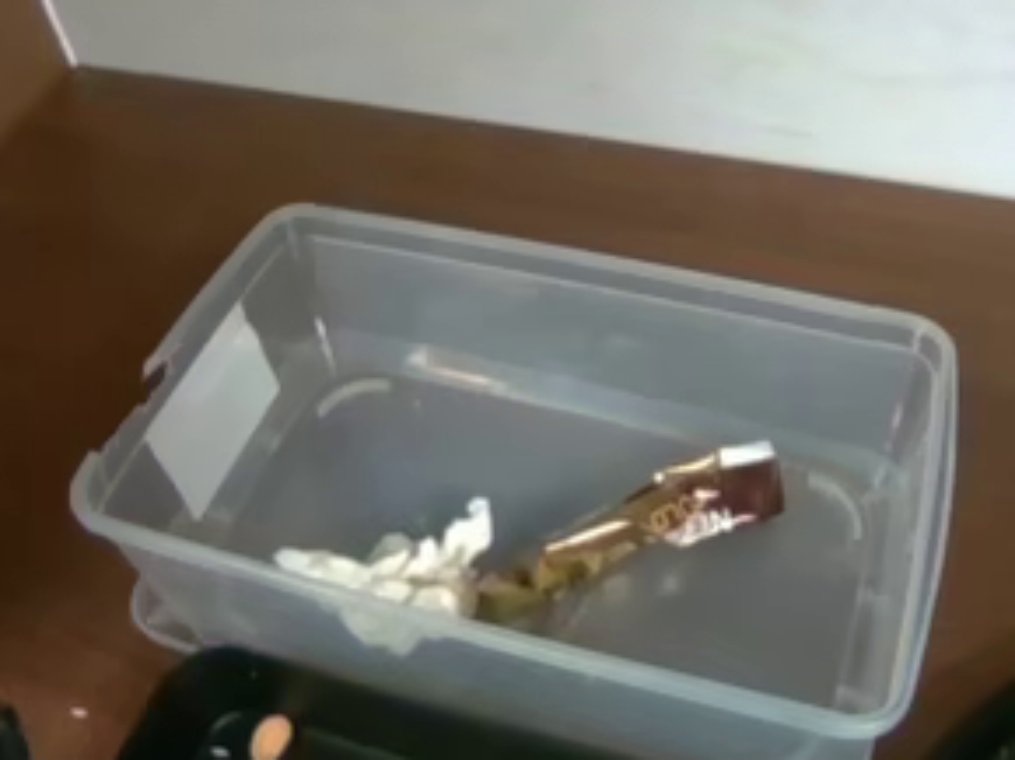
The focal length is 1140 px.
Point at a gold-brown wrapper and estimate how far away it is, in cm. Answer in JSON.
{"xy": [715, 495], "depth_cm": 50.0}
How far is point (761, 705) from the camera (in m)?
0.36
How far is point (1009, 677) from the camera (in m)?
0.47
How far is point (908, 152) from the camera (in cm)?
66.8
